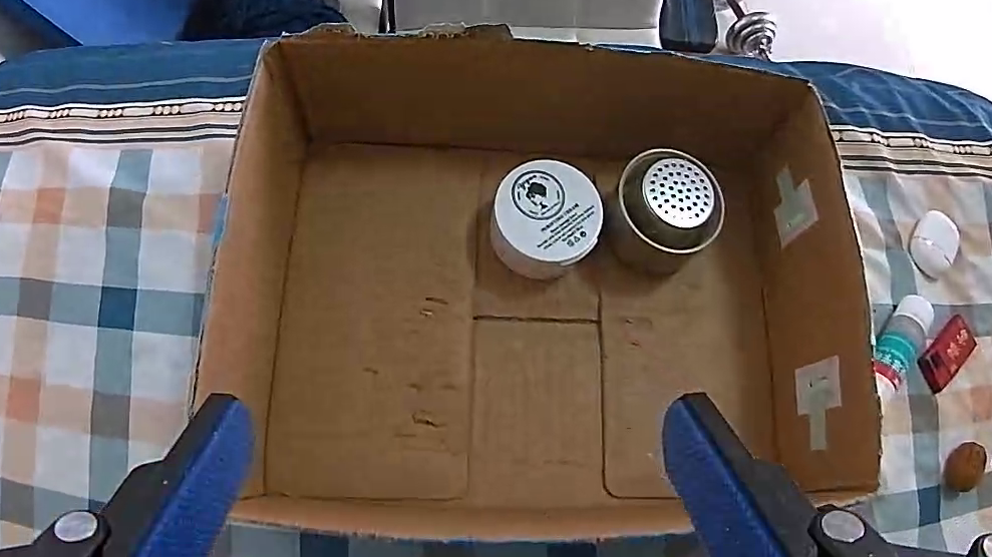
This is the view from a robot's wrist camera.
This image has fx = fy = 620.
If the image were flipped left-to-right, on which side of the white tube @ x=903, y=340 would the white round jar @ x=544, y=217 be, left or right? right
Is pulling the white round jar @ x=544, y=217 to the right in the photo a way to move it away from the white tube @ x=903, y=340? no
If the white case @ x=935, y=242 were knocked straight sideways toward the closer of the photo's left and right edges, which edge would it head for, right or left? right
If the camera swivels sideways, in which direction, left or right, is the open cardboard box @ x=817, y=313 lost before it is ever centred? left
